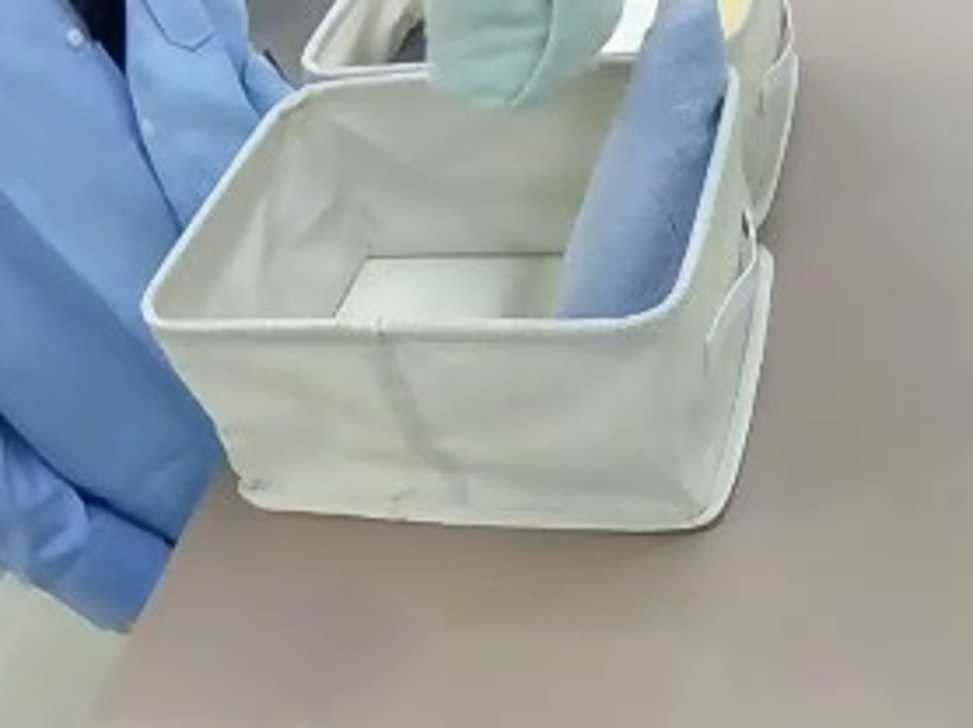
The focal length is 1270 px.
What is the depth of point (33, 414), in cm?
82.0
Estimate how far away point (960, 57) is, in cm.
86.7
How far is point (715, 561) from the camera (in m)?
0.609
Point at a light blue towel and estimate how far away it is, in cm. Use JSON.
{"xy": [638, 215], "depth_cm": 62.8}
